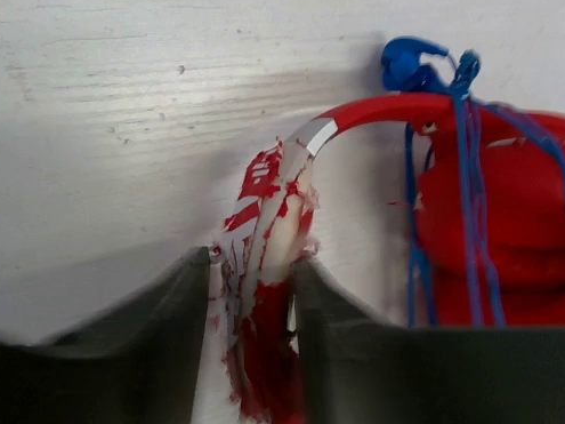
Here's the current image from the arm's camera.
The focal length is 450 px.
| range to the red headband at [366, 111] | 6.0 inches |
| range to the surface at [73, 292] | 6.3 inches |
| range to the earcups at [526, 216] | 6.7 inches |
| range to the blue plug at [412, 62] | 7.4 inches |
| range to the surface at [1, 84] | 5.6 inches |
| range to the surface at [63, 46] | 5.8 inches |
